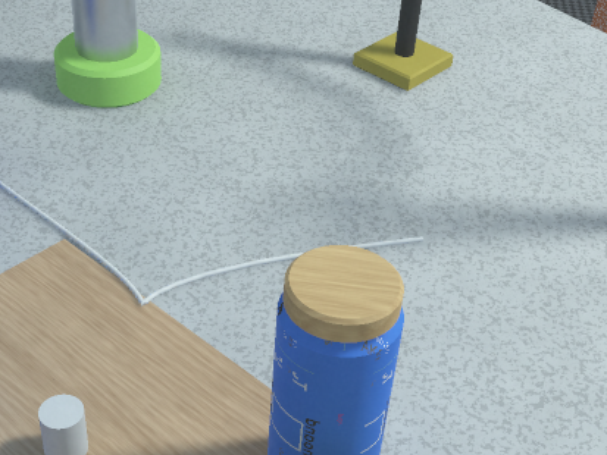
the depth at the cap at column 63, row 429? 0.519 m
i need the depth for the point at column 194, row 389 0.589 m
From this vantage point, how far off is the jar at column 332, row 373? 0.455 m
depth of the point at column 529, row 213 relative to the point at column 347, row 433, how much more 0.267 m
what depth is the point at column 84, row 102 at 0.823 m
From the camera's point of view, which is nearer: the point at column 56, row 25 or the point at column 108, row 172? the point at column 108, row 172
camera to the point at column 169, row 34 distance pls 0.936 m
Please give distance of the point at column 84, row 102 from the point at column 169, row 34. 0.149 m
